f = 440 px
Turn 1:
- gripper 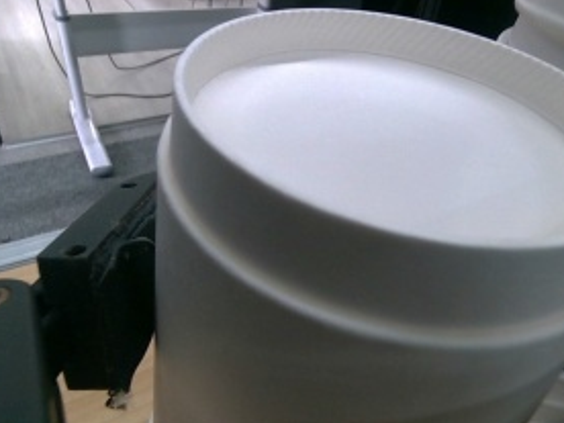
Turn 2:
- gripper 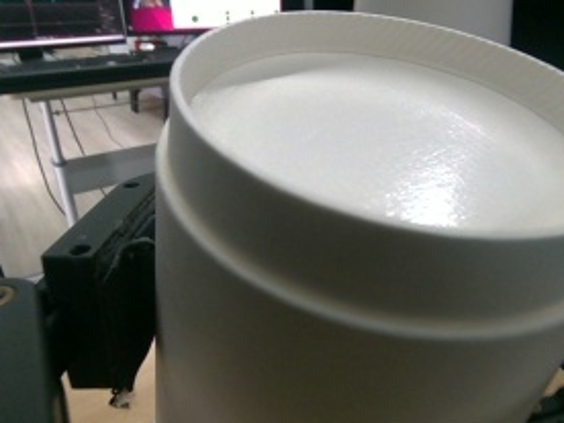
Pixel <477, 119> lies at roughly 0.09 metres from the camera.
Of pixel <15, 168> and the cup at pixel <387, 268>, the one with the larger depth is pixel <15, 168>.
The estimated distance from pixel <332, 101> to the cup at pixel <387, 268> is 0.05 metres.
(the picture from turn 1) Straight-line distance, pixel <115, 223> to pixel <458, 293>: 0.06 metres.
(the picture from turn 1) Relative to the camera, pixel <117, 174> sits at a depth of 1.51 metres.
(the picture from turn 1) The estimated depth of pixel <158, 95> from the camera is 1.94 metres.
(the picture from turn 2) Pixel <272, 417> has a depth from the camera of 0.06 metres.
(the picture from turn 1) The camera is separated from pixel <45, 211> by 1.34 metres.
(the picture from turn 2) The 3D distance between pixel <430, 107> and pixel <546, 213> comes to 0.03 metres.
